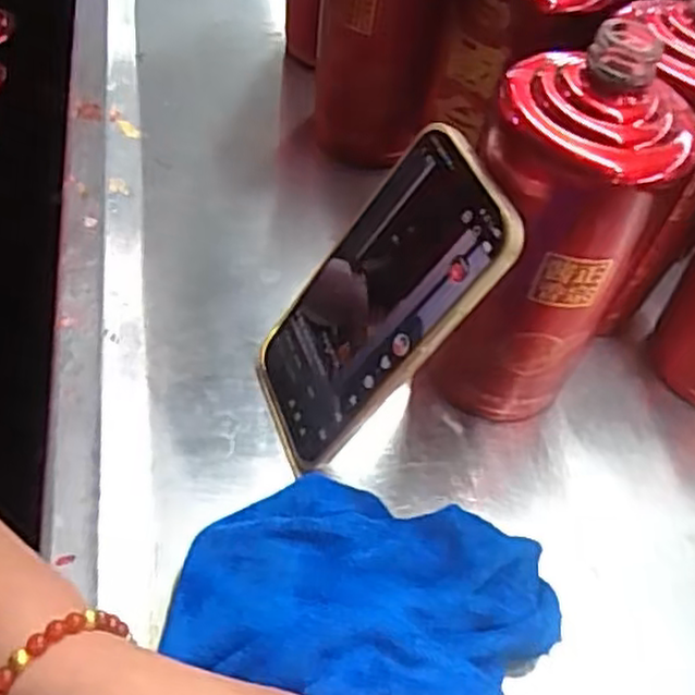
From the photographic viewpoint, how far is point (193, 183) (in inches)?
19.46

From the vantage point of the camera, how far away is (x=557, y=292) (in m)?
0.328

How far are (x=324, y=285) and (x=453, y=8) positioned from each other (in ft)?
0.512

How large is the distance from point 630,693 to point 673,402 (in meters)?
0.163

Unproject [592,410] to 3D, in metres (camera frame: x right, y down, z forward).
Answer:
(0.134, 0.034, 0.427)

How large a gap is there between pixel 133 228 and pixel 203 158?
0.075m

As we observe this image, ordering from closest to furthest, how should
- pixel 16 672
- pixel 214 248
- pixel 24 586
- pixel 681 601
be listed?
pixel 16 672
pixel 24 586
pixel 681 601
pixel 214 248

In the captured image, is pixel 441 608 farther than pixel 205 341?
No

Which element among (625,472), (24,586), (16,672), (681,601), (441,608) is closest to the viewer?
(16,672)

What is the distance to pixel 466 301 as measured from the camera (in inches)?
12.24

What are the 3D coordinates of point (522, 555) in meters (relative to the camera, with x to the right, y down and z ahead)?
(0.075, 0.088, 0.338)

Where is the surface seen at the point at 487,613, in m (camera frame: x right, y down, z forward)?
(0.057, 0.107, 0.323)

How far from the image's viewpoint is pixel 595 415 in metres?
0.425

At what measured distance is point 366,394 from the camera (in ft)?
1.149

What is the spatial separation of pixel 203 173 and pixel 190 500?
223mm

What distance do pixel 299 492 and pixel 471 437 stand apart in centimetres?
10.3

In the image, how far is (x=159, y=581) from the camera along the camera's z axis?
343 mm

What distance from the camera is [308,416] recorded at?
1.233 ft

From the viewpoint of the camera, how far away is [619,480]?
398 mm

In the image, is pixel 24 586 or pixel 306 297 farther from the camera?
pixel 306 297

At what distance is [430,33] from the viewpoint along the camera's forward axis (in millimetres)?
423

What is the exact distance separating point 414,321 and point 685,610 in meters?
0.184

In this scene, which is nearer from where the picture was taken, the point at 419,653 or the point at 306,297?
the point at 419,653
